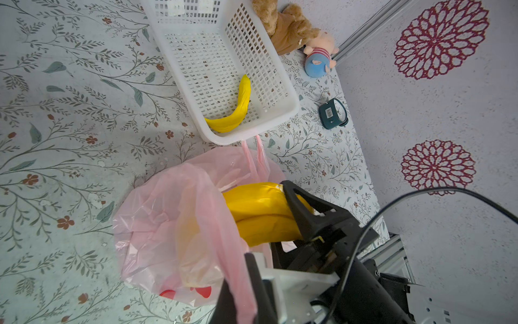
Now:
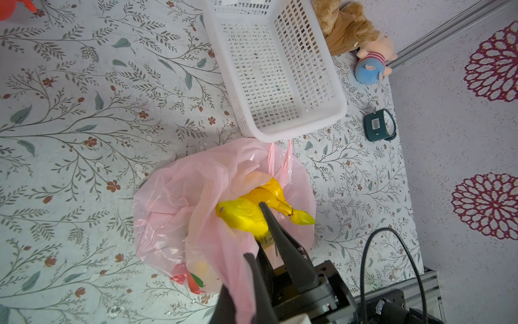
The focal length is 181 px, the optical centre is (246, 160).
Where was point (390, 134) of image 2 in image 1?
[342, 120]
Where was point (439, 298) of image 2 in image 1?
[405, 257]
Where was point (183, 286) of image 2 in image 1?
[163, 307]
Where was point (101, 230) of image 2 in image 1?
[57, 274]
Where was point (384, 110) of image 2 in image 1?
[334, 99]
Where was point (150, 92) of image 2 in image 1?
[97, 115]
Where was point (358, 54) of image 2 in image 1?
[305, 51]
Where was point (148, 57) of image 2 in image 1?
[88, 78]
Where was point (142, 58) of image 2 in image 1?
[81, 80]
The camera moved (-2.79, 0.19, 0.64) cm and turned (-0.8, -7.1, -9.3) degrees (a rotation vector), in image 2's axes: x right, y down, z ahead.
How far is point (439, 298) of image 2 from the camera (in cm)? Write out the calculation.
Same point in image 1: (405, 257)
Lens distortion: small, but non-square pixels can throw off triangulation
Depth: about 58.7 cm
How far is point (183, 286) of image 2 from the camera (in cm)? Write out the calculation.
Same point in image 1: (163, 307)
Lens distortion: small, but non-square pixels can throw off triangulation
Depth: about 30.9 cm
